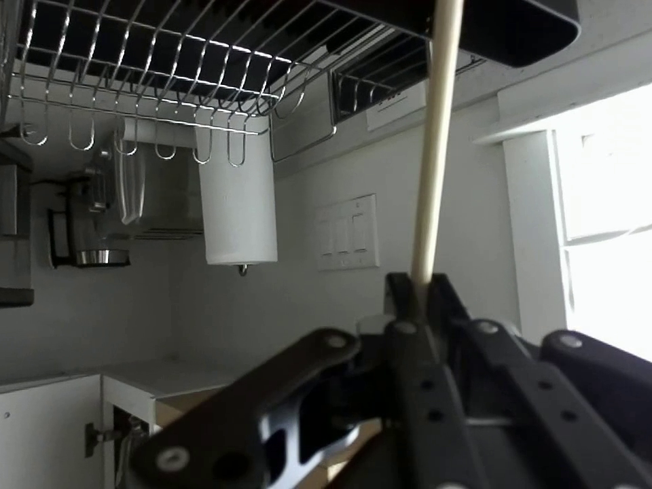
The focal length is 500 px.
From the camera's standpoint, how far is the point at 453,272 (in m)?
0.727

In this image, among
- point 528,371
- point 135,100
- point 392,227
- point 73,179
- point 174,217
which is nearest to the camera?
point 528,371

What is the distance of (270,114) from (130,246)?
39.38 inches

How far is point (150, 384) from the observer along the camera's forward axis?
949mm

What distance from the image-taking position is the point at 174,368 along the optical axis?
4.071 feet

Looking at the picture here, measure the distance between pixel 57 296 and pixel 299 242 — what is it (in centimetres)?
82.6

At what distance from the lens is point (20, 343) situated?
1365 mm

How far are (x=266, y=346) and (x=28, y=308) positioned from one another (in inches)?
28.86

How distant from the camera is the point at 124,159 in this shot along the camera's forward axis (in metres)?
0.996

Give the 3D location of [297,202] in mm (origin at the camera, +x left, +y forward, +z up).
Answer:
(59, 1036, 87)

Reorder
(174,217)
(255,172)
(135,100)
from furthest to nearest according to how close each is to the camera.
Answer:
(174,217), (255,172), (135,100)

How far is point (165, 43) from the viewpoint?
51.3 cm

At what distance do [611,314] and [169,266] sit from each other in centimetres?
132.5

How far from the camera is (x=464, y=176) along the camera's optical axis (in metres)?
0.708

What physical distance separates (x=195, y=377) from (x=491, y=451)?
3.431 ft

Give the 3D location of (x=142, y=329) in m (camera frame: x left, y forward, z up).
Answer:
(0.572, 1.549, -0.266)

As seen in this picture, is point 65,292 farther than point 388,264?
Yes

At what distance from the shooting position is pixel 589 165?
0.635 metres

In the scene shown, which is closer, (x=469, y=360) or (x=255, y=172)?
(x=469, y=360)

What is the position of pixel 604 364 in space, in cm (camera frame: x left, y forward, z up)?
(-6.1, 11.0, -2.6)

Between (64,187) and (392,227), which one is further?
(64,187)

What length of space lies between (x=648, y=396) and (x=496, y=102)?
2.036 ft

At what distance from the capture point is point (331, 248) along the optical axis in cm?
94.9
